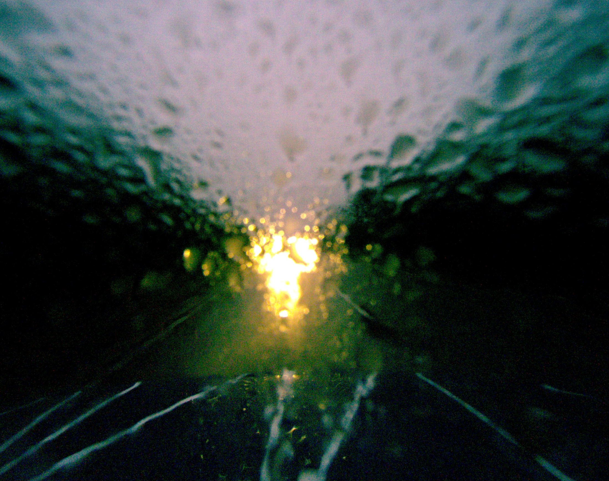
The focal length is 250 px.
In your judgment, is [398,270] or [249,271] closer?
[398,270]

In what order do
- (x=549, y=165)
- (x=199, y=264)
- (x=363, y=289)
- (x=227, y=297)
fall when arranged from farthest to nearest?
(x=199, y=264)
(x=549, y=165)
(x=363, y=289)
(x=227, y=297)

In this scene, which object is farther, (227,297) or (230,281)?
(230,281)

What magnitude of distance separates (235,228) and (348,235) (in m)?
20.0

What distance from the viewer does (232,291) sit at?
8.87m

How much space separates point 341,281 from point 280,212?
8630 mm

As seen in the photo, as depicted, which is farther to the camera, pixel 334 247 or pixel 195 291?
pixel 334 247

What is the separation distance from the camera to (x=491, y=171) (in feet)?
49.0

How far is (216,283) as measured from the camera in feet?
35.6

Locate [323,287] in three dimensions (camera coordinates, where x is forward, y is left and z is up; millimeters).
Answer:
(9154, -676, -1698)

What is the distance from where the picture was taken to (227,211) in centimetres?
4492

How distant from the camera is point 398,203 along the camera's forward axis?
24.4 meters

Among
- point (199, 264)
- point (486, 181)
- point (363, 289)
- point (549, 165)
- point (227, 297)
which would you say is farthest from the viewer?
point (199, 264)

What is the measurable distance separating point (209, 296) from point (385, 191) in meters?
26.3

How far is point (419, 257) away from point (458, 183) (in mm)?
5587

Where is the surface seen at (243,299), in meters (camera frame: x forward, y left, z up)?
(7.70, 1.89, -1.82)

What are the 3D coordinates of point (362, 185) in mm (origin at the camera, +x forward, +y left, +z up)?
(34889, -7773, 7355)

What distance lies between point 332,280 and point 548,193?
29.4ft

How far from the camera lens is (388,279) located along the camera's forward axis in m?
10.9

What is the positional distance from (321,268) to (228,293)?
857 cm

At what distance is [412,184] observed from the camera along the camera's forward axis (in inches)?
826

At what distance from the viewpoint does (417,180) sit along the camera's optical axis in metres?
23.8

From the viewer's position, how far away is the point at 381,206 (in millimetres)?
27877
